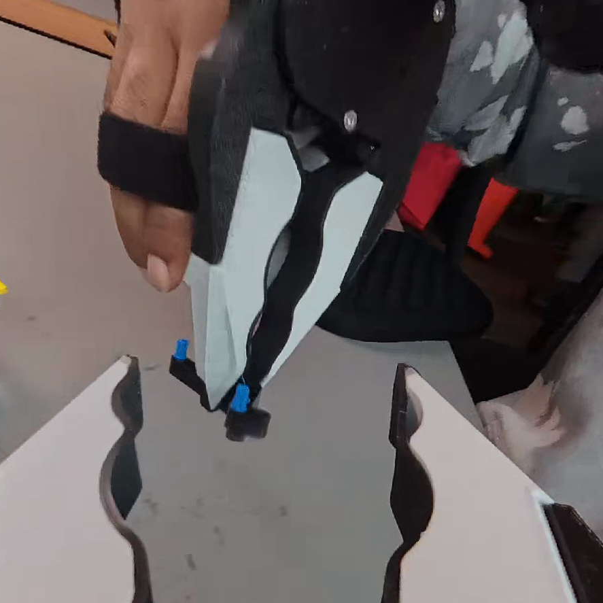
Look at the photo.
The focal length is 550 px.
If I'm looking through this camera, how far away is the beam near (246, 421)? 0.191 m.
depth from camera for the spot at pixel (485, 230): 2.643 m.
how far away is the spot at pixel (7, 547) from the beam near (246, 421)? 0.122 m.
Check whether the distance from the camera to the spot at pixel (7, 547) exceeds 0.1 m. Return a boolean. False
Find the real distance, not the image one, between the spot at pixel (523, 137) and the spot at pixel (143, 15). 0.273 m.
